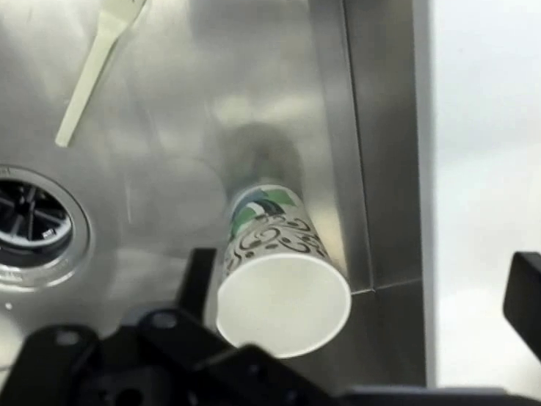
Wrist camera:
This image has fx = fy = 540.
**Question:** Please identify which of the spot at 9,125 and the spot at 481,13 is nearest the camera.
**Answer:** The spot at 481,13.

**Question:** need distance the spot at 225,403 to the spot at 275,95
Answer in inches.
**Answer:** 12.7 in.

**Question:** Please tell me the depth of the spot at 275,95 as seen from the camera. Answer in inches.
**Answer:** 15.3 in.

